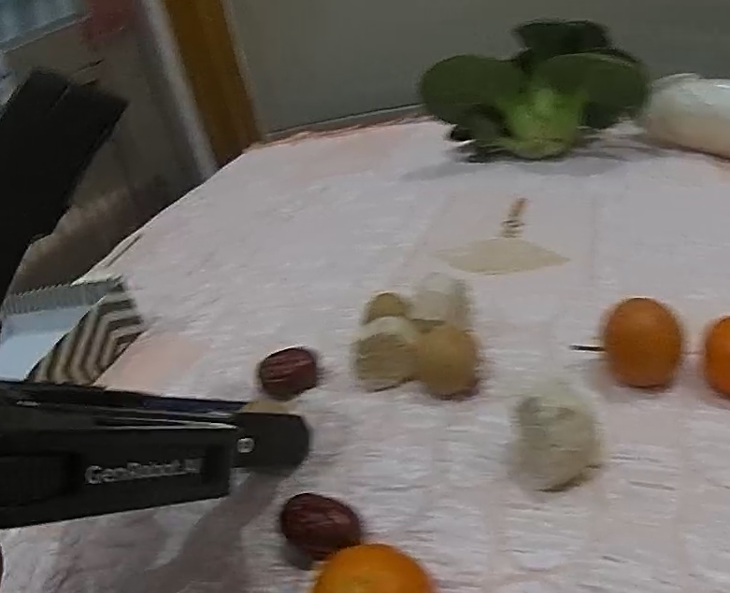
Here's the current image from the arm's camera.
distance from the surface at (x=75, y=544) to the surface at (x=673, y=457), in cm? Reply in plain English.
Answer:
The surface at (x=75, y=544) and the surface at (x=673, y=457) sit about 24.1 centimetres from each other.
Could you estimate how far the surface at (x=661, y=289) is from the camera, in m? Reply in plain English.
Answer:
The surface at (x=661, y=289) is at a depth of 0.250 metres.
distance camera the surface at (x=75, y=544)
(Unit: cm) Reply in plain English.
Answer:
The estimated depth of the surface at (x=75, y=544) from the camera is 21.2 centimetres.
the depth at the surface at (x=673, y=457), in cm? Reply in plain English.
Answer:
The surface at (x=673, y=457) lies at roughly 16.3 centimetres from the camera.
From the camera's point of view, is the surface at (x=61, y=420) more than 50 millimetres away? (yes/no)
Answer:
yes
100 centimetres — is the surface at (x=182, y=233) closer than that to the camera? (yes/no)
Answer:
yes
